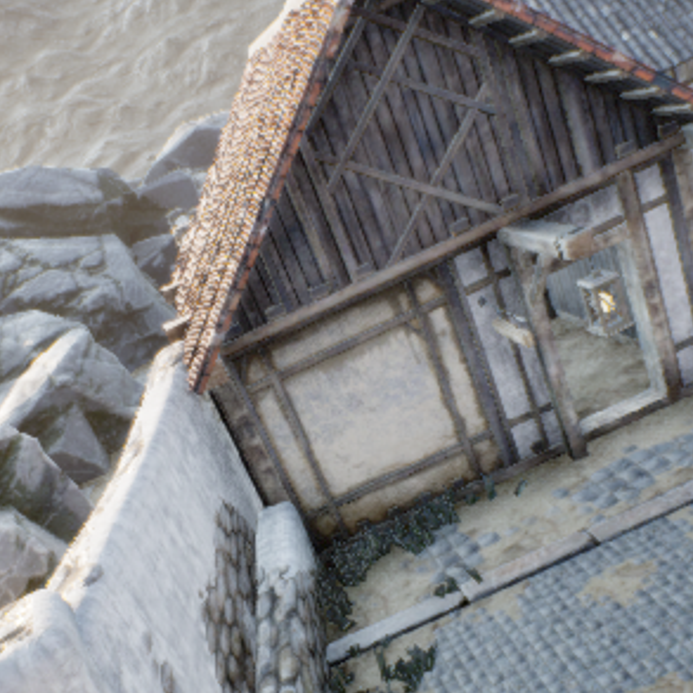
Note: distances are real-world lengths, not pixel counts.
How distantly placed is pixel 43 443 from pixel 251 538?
784 centimetres

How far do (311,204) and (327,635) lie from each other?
455cm

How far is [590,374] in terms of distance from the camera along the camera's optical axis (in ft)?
37.0

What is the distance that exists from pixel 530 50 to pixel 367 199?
2113mm

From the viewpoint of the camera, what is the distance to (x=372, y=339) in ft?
28.6

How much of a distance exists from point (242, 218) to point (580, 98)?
3.64m

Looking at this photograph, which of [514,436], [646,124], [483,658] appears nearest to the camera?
[483,658]

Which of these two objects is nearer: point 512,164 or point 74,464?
point 512,164

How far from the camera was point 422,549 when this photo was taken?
8.74 m

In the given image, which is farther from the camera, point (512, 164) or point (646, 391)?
point (646, 391)

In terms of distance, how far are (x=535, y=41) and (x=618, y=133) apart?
1548 mm

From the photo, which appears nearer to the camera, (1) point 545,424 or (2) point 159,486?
(2) point 159,486

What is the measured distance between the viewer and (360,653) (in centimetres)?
748

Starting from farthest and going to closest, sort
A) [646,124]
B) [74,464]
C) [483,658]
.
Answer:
[74,464] → [646,124] → [483,658]

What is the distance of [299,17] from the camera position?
9.19 metres

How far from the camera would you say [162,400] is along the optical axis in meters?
7.58

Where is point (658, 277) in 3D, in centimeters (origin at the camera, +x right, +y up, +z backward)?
(354, 74, -935)

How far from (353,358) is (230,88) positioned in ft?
216

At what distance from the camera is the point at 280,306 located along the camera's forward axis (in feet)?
26.4

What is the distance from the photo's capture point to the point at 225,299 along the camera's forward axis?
288 inches

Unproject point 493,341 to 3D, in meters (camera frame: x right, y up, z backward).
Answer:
(1.65, 0.02, -9.08)

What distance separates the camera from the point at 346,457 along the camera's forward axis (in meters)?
8.98

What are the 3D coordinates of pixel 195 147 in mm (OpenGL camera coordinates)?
(-6995, 8881, -34729)
